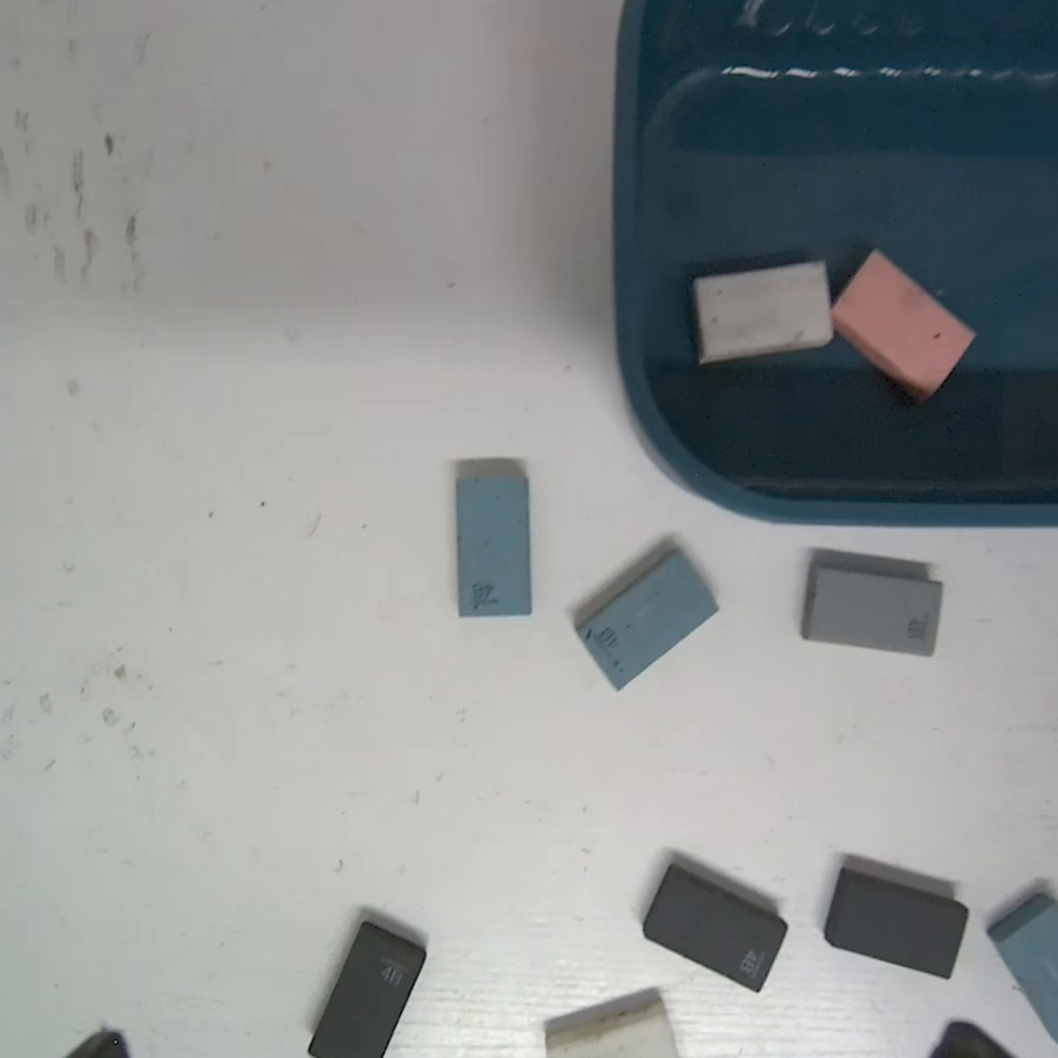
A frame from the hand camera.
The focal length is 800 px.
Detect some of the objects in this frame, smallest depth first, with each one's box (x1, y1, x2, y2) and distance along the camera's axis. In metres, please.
white block: [693, 262, 833, 363], 0.265 m
pink block: [832, 251, 974, 401], 0.267 m
blue block: [457, 473, 531, 617], 0.269 m
blue block: [579, 549, 716, 689], 0.271 m
gray block: [802, 561, 942, 656], 0.273 m
black block: [643, 863, 787, 992], 0.276 m
black block: [824, 866, 969, 979], 0.278 m

